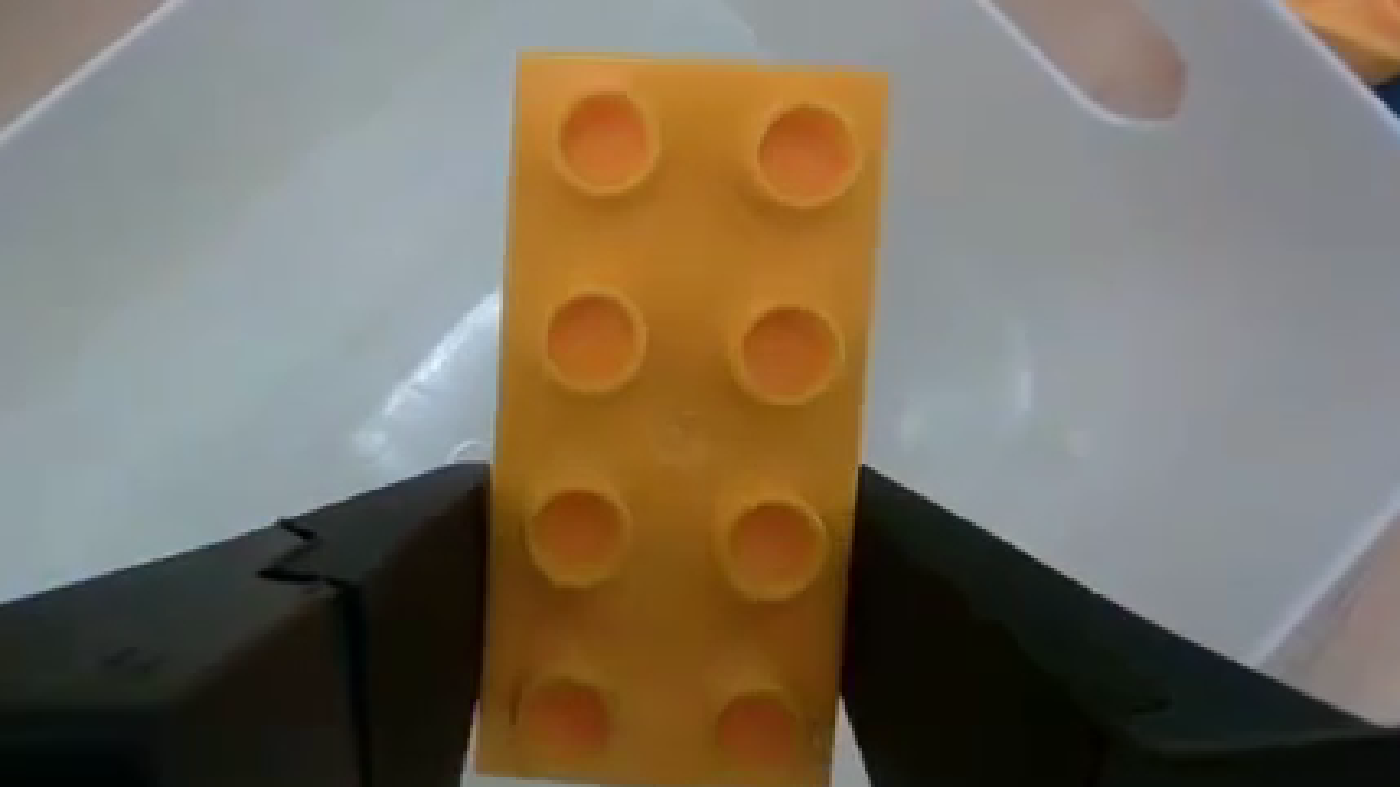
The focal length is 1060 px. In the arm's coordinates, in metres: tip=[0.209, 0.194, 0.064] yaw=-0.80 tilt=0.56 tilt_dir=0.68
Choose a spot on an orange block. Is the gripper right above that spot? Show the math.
Orange block: at (683, 426)
Where the gripper would land: (657, 514)
Gap right in the image ~ 0.000 m
Gap up in the image ~ 0.007 m
Image right, in the arm's axes = (cos(yaw), sin(yaw)) = (cos(-0.80), sin(-0.80)) = (0.697, -0.717)
Image up, in the arm's axes = (-sin(yaw), cos(yaw)) = (0.717, 0.697)
Move = gap right * image right + gap up * image up = 0.000 * (0.697, -0.717) + 0.007 * (0.717, 0.697) = (0.005, 0.005) m
Goal = tip + move = (0.209, 0.194) + (0.005, 0.005) = (0.214, 0.199) m
Length of the move = sqrt(0.005**2 + 0.005**2) = 0.007 m
Lined up (within 0.02 m)? 0.007 < 0.02, so yes
